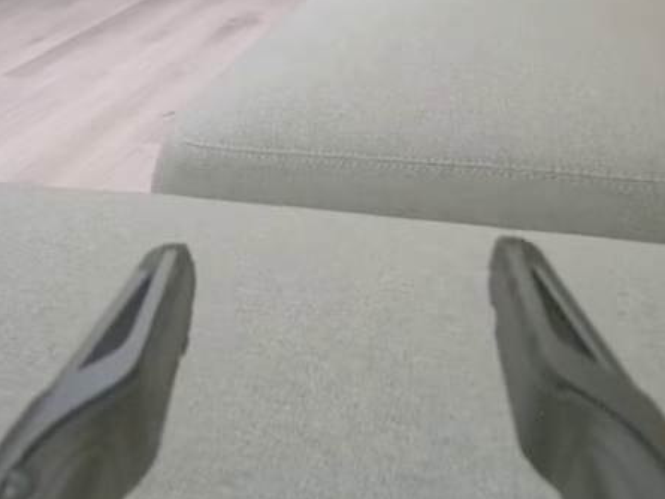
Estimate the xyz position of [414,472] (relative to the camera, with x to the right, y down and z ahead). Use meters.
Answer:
(0.031, 0.083, 0.279)

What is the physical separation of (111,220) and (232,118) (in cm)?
22.4

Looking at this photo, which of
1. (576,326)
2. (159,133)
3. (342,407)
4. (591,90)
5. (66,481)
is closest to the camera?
(66,481)

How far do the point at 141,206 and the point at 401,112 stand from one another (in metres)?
0.252

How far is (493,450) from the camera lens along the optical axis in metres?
0.284

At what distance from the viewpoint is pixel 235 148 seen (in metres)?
0.653

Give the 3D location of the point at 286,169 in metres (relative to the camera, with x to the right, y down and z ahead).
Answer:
(-0.040, -0.069, 0.634)

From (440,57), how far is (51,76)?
4.661 feet

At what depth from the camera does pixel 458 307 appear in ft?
1.196

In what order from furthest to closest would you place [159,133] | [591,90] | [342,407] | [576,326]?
1. [159,133]
2. [591,90]
3. [342,407]
4. [576,326]

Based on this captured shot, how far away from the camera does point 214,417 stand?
1.020 feet

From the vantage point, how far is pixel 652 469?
7.1 centimetres

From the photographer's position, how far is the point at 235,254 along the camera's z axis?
1.409ft

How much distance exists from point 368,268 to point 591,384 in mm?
326

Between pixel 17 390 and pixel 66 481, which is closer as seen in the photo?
pixel 66 481

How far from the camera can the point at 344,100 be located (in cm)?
66.3

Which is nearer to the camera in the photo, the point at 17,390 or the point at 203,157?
the point at 17,390

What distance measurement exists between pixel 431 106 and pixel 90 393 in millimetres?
586

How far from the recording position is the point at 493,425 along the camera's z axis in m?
0.296

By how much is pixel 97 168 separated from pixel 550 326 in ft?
4.548

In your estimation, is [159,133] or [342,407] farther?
[159,133]

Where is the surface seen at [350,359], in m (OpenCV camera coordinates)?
(0.008, 0.049, 0.336)

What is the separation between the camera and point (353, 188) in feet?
2.026
